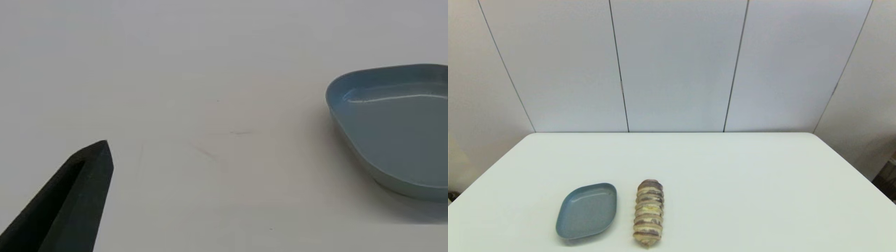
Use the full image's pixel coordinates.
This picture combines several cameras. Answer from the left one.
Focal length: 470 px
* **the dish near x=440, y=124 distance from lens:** 329 millimetres
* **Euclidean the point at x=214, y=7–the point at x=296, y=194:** 305 millimetres
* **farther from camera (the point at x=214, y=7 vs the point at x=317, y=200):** the point at x=214, y=7
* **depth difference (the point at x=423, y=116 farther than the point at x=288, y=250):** 92 millimetres
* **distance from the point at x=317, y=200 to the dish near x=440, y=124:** 122 millimetres
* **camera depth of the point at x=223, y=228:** 261 millimetres
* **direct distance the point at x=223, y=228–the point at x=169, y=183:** 52 millimetres
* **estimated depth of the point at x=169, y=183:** 294 millimetres
